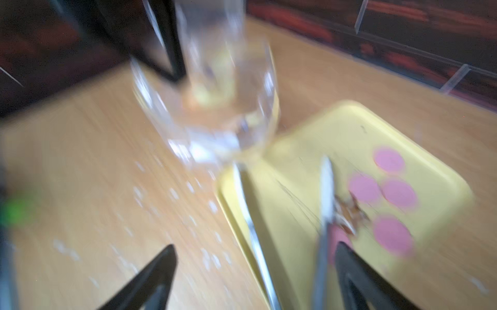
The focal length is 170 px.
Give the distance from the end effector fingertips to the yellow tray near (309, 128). 260 mm in a straight line.
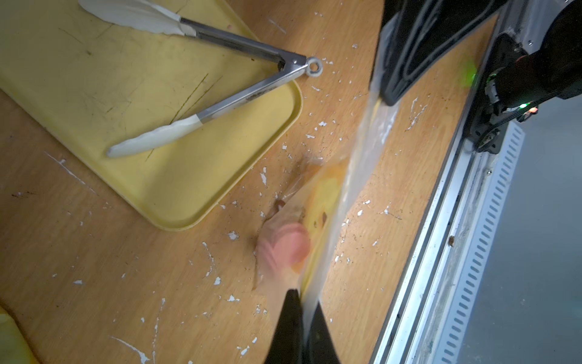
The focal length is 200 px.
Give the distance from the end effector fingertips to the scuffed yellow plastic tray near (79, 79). 296 mm in a straight line.
